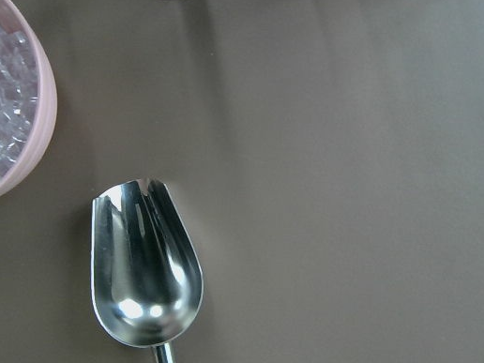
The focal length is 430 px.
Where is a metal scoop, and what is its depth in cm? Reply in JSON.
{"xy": [146, 275], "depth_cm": 38.5}
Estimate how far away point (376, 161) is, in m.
0.40
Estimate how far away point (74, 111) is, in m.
0.42
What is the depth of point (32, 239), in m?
0.42
